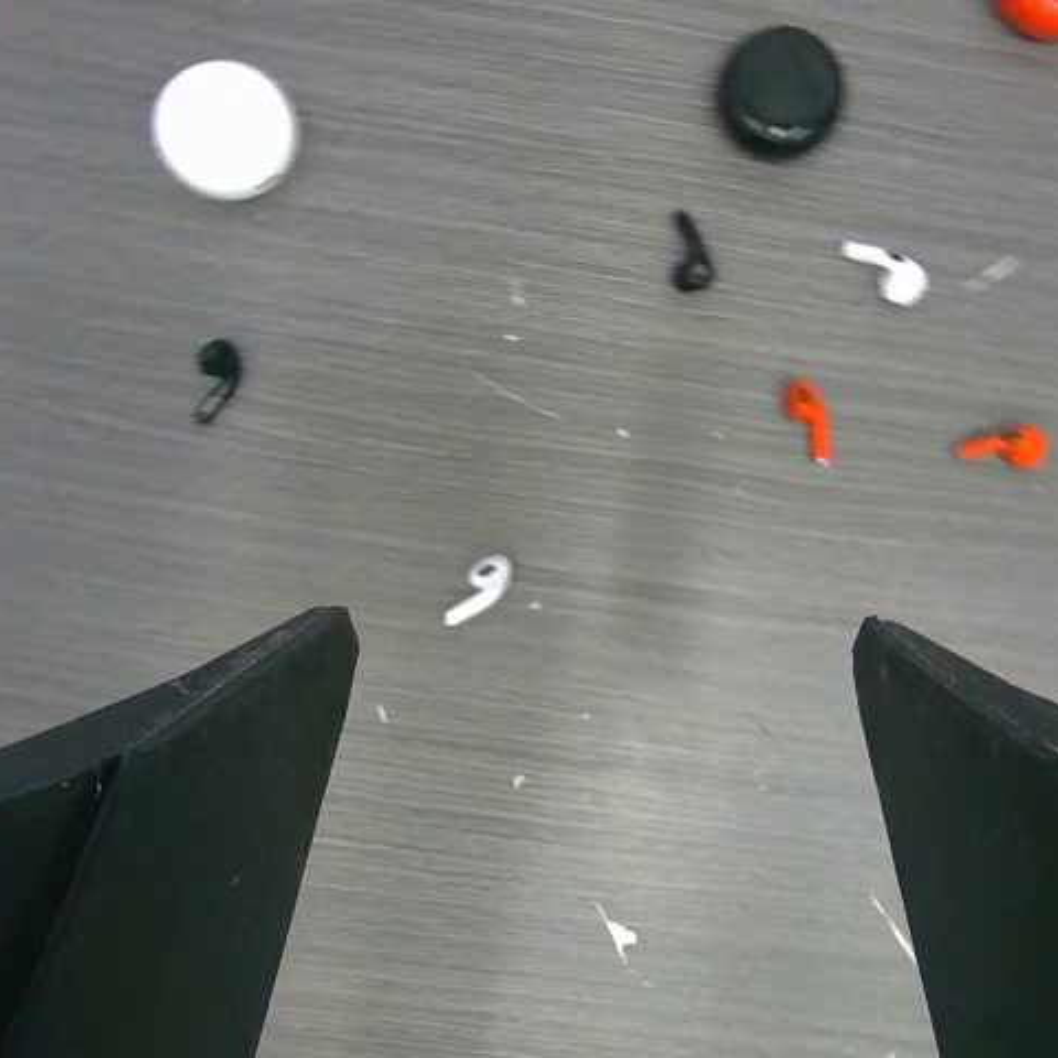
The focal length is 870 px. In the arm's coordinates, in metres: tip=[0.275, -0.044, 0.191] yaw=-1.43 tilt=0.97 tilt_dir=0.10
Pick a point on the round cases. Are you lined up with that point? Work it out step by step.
Round cases: at (779, 91)
Where the gripper would land if lowered vertically: (575, 617)
Error right in the image ≈ 0.070 m
Error up in the image ≈ 0.195 m
Image right, in the arm's axes = (cos(yaw), sin(yaw)) = (cos(-1.43), sin(-1.43)) = (0.140, -0.990)
Image up, in the arm's axes = (-sin(yaw), cos(yaw)) = (0.990, 0.140)
Move = error right × image right + error up × image up = 0.070 × (0.140, -0.990) + 0.195 × (0.990, 0.140) = (0.203, -0.042) m
Goal = tip + move = (0.275, -0.044) + (0.203, -0.042) = (0.478, -0.086) m
Length of the move = √(0.203² + (-0.042)²) = 0.207 m
Lined up (within 0.02 m)? 0.207 ≥ 0.02, so no
